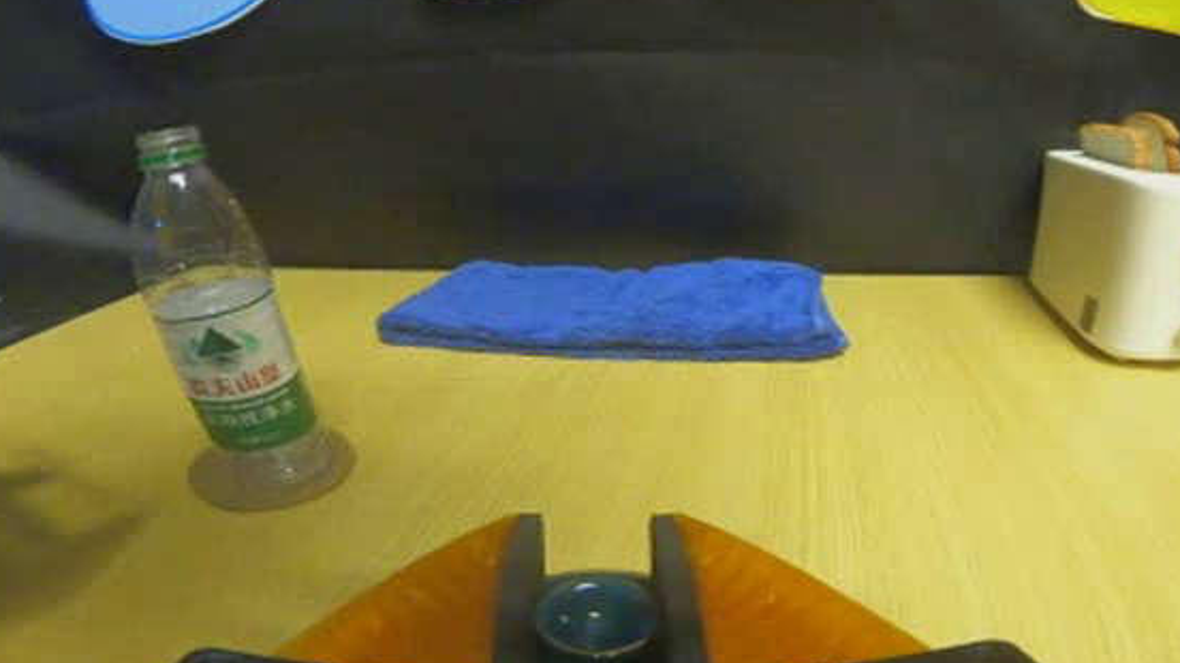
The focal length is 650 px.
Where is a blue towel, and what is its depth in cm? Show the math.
Location: (706, 311)
Edges: (385, 312), (826, 309)
Span in pixels = √((826 − 385)² + (312 − 309)²) = 441 px
True span ≈ 32.6 cm
Distance = focal length × true span / span in pixels = 650 × 32.6 / 441 = 48.0 cm
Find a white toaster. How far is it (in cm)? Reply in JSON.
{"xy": [1106, 232], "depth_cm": 32.4}
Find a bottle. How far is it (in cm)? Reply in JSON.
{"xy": [204, 274], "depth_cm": 24.2}
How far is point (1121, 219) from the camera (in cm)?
30.9
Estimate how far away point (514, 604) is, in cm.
10.2
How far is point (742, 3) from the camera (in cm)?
42.4
